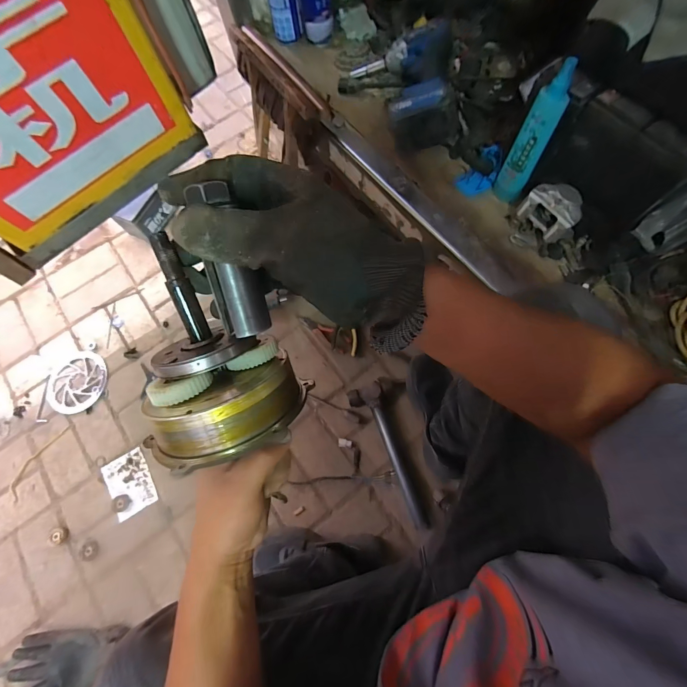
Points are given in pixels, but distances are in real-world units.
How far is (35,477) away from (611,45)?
1.282m

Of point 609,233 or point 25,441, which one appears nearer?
point 609,233

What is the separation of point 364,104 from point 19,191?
60.3cm

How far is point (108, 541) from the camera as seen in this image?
73.4cm

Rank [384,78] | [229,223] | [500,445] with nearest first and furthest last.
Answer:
[229,223] → [500,445] → [384,78]

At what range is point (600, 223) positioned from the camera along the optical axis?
19.94 inches

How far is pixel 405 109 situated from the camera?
56.1cm

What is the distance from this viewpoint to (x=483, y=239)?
0.555 m

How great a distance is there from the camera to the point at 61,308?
35.85 inches

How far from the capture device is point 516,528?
13.53 inches

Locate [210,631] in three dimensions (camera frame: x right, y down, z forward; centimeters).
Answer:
(-9.4, 20.4, 23.7)

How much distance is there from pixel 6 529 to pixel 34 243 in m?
0.656

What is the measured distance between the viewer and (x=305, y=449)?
76.4 cm

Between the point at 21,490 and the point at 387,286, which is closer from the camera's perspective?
the point at 387,286

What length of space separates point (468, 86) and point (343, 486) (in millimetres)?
847

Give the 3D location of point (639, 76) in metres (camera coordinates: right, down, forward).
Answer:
(0.331, -0.299, 0.376)

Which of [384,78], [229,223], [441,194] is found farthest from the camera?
[384,78]

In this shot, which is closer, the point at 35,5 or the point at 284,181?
the point at 284,181

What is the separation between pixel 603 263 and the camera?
52.2 cm

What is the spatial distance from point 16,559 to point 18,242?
0.684 meters

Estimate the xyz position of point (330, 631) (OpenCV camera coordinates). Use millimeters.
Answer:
(-13, 292, 340)

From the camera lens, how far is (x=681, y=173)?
1.359 feet

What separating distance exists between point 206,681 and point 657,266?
2.328 feet
